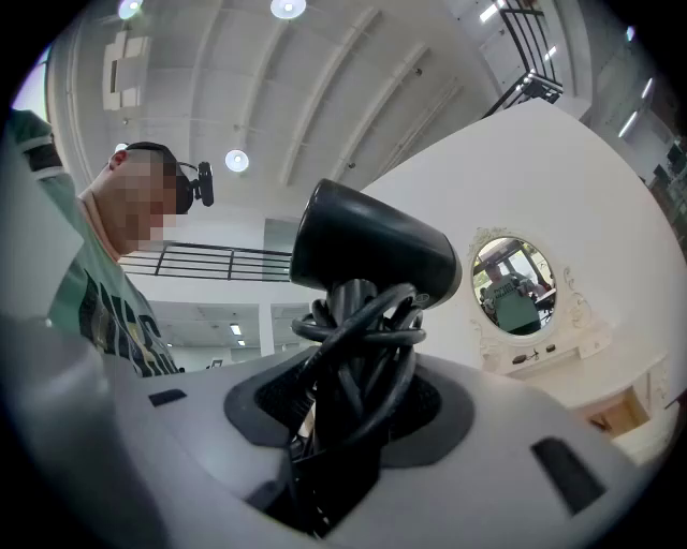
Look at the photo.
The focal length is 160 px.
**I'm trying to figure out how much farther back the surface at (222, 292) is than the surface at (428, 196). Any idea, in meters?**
1.43

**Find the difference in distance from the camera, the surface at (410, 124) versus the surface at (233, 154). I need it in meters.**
1.00

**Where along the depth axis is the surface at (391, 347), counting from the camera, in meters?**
0.09

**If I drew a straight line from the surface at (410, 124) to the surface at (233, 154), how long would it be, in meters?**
5.08

